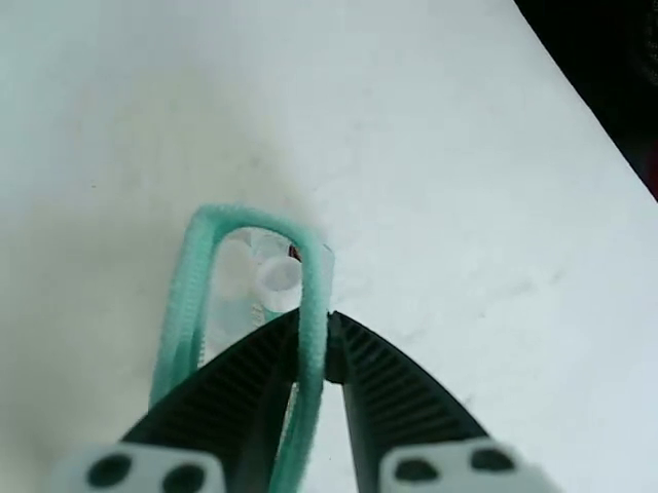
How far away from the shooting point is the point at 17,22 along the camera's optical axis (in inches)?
11.13

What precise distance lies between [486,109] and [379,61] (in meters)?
0.08

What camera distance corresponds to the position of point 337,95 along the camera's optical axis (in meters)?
0.32

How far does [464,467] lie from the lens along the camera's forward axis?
73 mm

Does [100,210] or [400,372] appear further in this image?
[100,210]

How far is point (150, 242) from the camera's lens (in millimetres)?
288

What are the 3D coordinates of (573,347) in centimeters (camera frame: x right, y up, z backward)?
(17.9, -7.8, -33.7)

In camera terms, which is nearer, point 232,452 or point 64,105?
point 232,452

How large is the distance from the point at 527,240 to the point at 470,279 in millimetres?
53

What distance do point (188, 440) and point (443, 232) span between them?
26.7cm

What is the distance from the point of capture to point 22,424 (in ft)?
0.87

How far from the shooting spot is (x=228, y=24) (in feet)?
1.01

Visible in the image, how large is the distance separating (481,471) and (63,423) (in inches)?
10.69

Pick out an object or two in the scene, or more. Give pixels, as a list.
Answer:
- clear soft plastic pouch (190, 298)

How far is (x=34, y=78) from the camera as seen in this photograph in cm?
28.2

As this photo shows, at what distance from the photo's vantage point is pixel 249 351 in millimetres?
110

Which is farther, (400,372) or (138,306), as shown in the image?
(138,306)

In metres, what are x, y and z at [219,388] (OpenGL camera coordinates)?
(-0.021, -0.031, -0.095)
